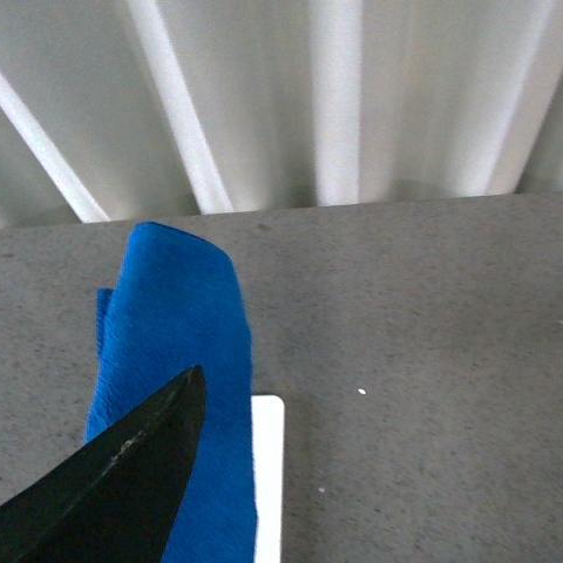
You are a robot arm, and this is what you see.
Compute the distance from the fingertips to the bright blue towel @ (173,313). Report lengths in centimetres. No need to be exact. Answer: Looks like 22 centimeters.
